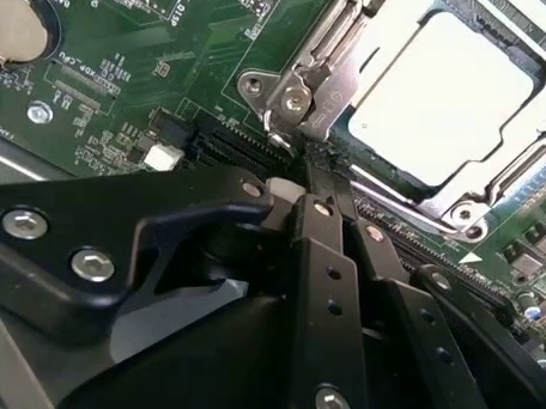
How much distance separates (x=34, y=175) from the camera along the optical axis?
15.9 cm

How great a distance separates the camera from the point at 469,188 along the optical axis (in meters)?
0.153

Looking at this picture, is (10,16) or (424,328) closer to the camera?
(424,328)

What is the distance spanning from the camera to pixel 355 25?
12.8cm

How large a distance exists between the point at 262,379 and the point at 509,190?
11.8 cm

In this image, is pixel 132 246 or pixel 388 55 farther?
pixel 388 55

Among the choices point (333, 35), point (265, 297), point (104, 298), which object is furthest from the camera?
point (333, 35)

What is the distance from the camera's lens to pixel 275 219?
115mm

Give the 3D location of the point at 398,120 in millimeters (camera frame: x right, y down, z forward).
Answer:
(37, -25, 140)

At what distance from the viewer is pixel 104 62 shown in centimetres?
14.4

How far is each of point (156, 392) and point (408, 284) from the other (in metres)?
0.070

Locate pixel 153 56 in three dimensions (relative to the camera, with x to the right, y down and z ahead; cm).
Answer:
(-3.5, -4.4, 14.2)

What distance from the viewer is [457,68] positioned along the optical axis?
131mm

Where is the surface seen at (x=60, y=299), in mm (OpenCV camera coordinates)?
(-29, 13, 66)

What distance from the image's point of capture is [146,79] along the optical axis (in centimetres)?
14.6

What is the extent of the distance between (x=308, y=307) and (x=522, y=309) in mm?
136

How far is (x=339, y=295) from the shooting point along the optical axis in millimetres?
86

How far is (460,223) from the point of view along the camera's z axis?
0.525ft

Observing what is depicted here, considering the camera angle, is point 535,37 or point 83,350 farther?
point 535,37

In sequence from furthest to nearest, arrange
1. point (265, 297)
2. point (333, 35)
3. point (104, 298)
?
point (333, 35)
point (265, 297)
point (104, 298)

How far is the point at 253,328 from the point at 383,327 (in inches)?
1.18

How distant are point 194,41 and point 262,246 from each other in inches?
2.65
